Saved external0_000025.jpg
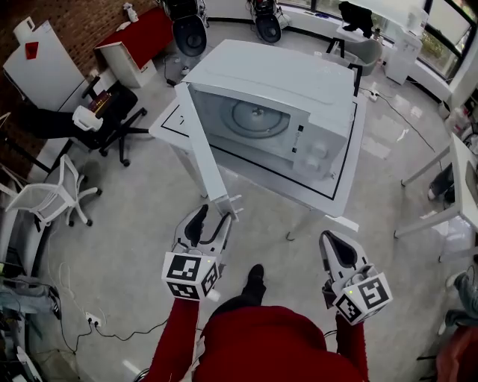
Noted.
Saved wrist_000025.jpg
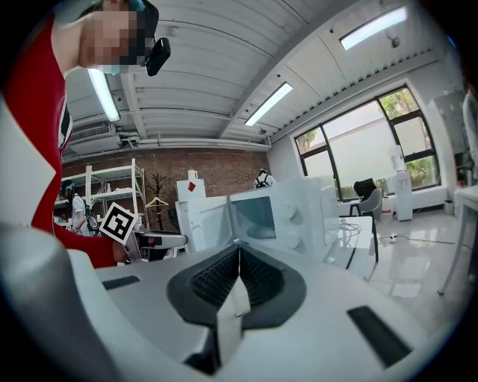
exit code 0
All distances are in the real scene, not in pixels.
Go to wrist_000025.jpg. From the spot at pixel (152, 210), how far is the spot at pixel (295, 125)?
Roughly 13.7 ft

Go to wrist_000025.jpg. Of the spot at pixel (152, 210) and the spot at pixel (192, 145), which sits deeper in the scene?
The spot at pixel (192, 145)

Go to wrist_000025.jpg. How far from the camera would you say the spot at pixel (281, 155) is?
Roughly 11.2 ft

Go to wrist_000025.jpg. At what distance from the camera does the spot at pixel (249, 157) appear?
Roughly 11.6 ft

